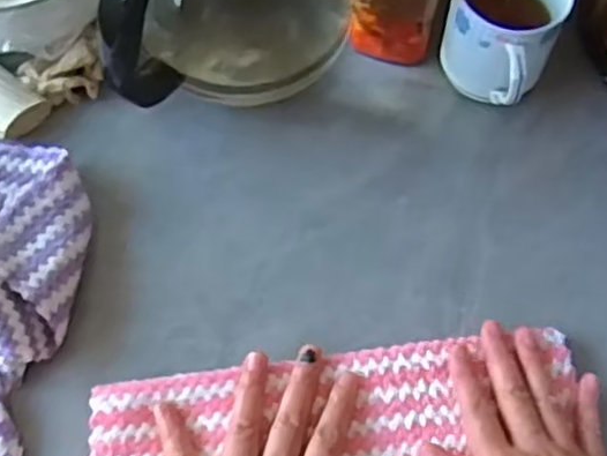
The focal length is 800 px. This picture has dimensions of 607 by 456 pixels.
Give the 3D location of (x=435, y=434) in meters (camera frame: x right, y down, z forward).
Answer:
(0.079, 0.123, 0.476)

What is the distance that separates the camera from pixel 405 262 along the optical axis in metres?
0.54

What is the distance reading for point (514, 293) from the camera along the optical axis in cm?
53.8

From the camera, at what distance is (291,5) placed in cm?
54.9

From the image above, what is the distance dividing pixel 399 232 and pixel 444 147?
0.258ft

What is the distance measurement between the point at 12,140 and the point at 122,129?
7.5cm

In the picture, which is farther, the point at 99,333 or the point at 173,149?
the point at 173,149

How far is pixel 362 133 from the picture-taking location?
0.59m

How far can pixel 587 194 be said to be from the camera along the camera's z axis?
1.866 feet

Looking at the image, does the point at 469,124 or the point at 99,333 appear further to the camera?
the point at 469,124

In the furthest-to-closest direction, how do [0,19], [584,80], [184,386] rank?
[584,80] → [0,19] → [184,386]

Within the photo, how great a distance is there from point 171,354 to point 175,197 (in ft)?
0.37

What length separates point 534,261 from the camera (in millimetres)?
548

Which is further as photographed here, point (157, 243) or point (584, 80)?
point (584, 80)

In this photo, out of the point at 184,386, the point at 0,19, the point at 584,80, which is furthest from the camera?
the point at 584,80

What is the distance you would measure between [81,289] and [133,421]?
4.04 inches

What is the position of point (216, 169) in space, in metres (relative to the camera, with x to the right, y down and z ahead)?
(-0.061, -0.042, 0.574)

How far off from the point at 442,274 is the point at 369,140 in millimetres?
116

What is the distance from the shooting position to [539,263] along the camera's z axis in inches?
21.53

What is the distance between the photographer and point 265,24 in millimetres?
551

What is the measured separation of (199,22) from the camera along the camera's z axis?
0.55 meters

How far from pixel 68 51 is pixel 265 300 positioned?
0.749 feet

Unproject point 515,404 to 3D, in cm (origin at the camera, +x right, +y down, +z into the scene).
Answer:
(12.5, 10.4, 46.9)
